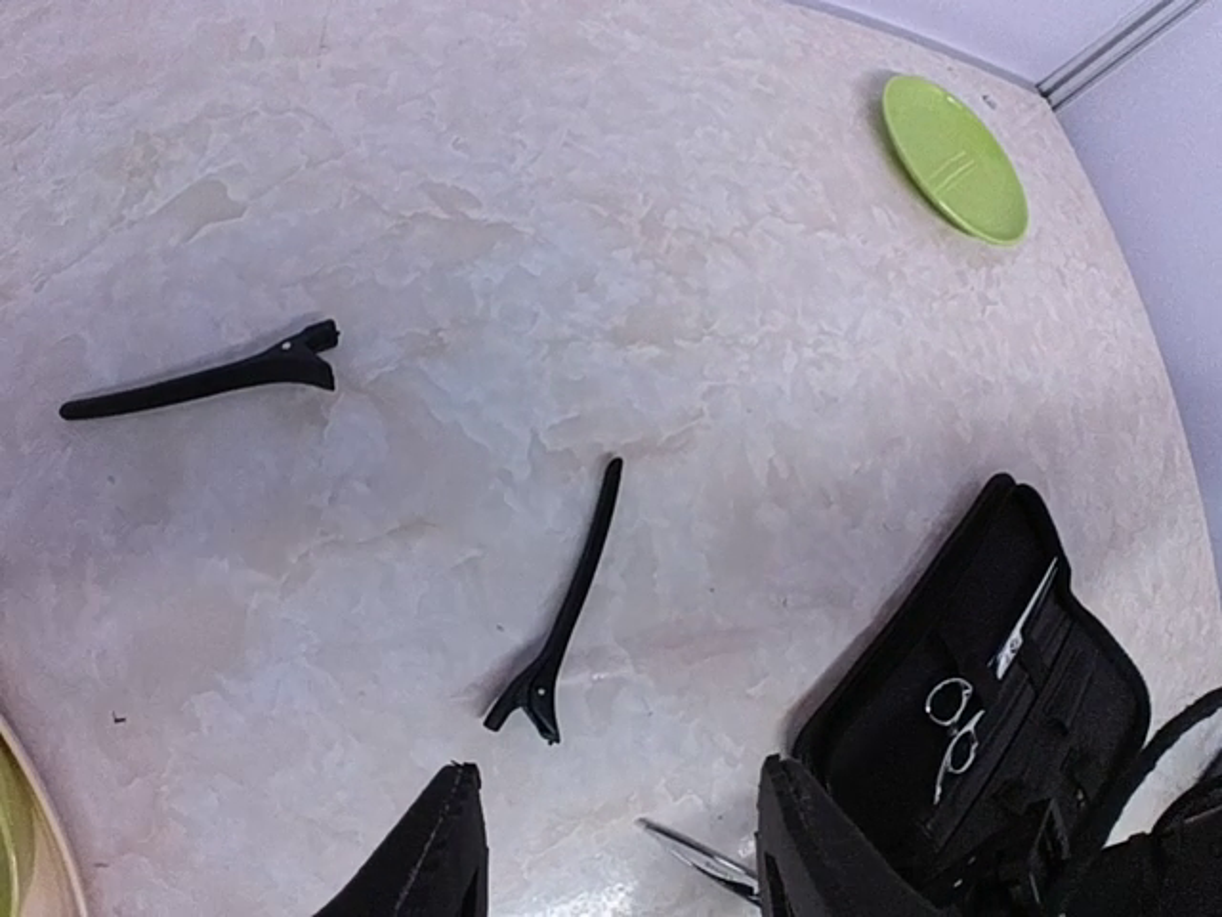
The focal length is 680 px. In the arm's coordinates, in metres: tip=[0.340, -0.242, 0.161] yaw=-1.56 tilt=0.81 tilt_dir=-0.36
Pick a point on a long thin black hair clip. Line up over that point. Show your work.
Long thin black hair clip: pixel (291, 362)
Spot straight below the gripper: (469, 713)
Error right in the picture ~ -0.073 m
Error up in the picture ~ 0.122 m
Picture right, in the arm's axes = (cos(yaw), sin(yaw)) = (cos(-1.56), sin(-1.56)) = (0.011, -1.000)
Picture up, in the arm's axes = (-sin(yaw), cos(yaw)) = (1.000, 0.011)
Move = error right * picture right + error up * picture up = -0.073 * (0.011, -1.000) + 0.122 * (1.000, 0.011) = (0.121, 0.074) m
Target = tip + move = (0.340, -0.242) + (0.121, 0.074) = (0.461, -0.168) m
Distance to move = sqrt(0.121**2 + 0.074**2) = 0.142 m
Lined up to begin with (within 0.02 m)? 0.142 >= 0.02, so no
